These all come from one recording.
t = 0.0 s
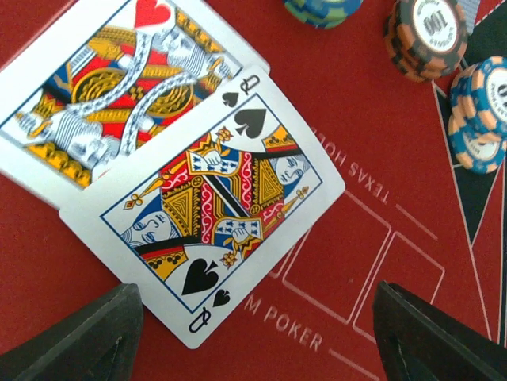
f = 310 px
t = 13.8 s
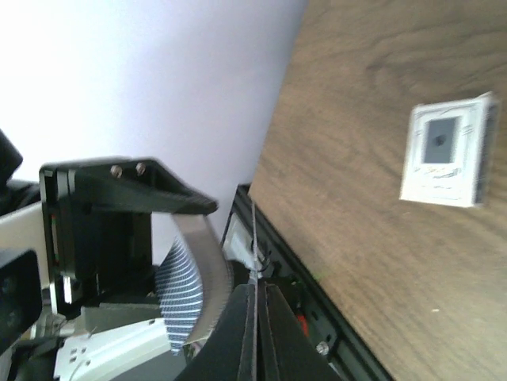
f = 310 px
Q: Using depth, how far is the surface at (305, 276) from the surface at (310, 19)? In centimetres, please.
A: distance from the surface at (305, 276) to the surface at (310, 19) is roughly 40.8 centimetres
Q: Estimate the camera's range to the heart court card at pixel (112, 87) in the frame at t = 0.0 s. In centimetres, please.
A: Looking through the camera, the heart court card at pixel (112, 87) in the frame at t = 0.0 s is about 9.8 centimetres away.
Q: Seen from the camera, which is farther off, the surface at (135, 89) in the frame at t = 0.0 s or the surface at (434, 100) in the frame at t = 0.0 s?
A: From the camera's viewpoint, the farther of the surface at (135, 89) in the frame at t = 0.0 s and the surface at (434, 100) in the frame at t = 0.0 s is the surface at (434, 100) in the frame at t = 0.0 s.
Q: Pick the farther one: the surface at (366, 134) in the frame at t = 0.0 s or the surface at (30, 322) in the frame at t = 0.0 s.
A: Of the pair the surface at (366, 134) in the frame at t = 0.0 s and the surface at (30, 322) in the frame at t = 0.0 s, the one farther out is the surface at (366, 134) in the frame at t = 0.0 s.
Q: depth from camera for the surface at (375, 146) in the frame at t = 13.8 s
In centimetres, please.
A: The surface at (375, 146) in the frame at t = 13.8 s is at a depth of 36.1 centimetres.
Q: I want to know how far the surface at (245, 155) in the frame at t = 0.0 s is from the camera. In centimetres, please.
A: The surface at (245, 155) in the frame at t = 0.0 s has a depth from the camera of 11.1 centimetres.
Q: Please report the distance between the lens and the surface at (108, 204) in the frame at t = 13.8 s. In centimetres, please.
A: The surface at (108, 204) in the frame at t = 13.8 s appears at a camera distance of 17.7 centimetres.
